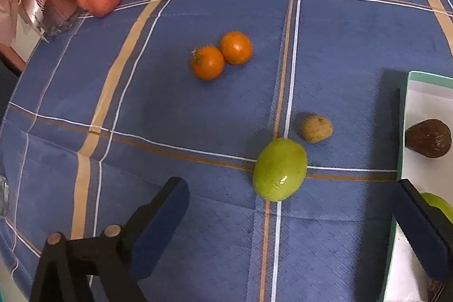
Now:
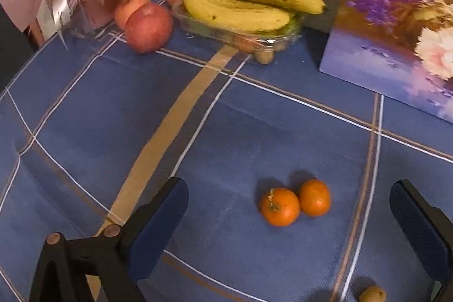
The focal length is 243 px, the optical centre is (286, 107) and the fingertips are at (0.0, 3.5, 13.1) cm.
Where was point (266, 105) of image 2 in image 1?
[197, 4]
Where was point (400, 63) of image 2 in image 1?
out of view
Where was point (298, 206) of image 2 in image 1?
[222, 57]
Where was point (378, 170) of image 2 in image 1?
[300, 17]
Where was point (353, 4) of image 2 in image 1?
out of view
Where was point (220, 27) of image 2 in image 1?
out of view
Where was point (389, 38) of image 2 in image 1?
out of view
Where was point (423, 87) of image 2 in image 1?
out of view
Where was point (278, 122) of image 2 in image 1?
[207, 11]
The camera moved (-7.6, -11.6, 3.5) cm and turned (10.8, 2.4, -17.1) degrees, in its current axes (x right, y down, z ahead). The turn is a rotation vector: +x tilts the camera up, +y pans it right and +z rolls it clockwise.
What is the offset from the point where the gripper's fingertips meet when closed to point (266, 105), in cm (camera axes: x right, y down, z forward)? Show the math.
Same point in image 1: (197, 4)
Lens distortion: too large to triangulate
Depth ≈ 28.8 cm
Right of the camera = (x - centre x) * depth / focal length = (266 - 286) * 28.8 / 243 = -2.4 cm
Down from the camera = (y - centre y) * depth / focal length = (105 - 107) * 28.8 / 243 = -0.2 cm
Offset = (right, down, depth) - fingertips = (-2.4, -0.2, 28.8) - (0.0, 3.5, 13.1) = (-2.4, -3.7, 15.7) cm
If I closed now, would that point be between the fingertips? no
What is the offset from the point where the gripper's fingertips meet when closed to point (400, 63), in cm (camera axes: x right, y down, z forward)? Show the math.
Same point in image 1: out of view, so can't triangulate
Depth ≈ 29.6 cm
Right of the camera ≈ 15.3 cm
Down from the camera ≈ -5.9 cm
Offset = (right, down, depth) - fingertips = (15.3, -5.9, 29.6) - (0.0, 3.5, 13.1) = (15.3, -9.4, 16.5) cm
If I closed now, would that point be between the fingertips? no
